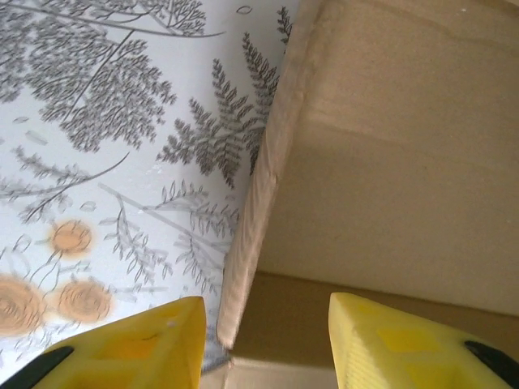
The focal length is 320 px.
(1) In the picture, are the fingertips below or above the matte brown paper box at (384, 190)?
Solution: below
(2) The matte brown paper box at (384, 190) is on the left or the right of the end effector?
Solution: right
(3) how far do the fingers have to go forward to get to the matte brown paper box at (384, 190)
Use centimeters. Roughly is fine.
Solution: 8
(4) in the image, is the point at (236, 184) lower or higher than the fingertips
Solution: higher
